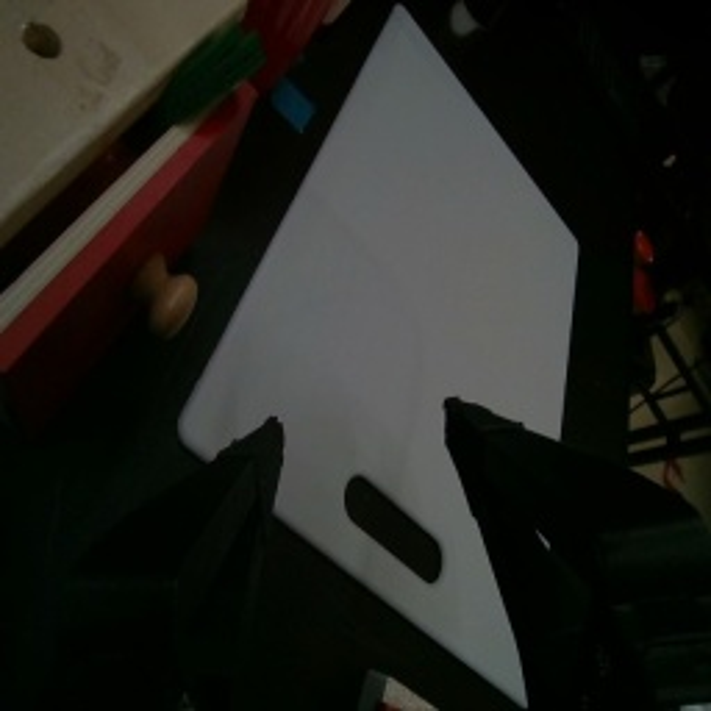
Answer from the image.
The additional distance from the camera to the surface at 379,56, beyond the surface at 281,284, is 9.9 cm.
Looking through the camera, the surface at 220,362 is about 23.1 cm away.
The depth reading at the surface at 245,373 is 23.7 cm.
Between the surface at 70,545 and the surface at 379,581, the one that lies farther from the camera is the surface at 379,581.
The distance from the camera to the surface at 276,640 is 21.7 cm.
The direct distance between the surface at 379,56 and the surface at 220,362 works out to 24.7 cm.
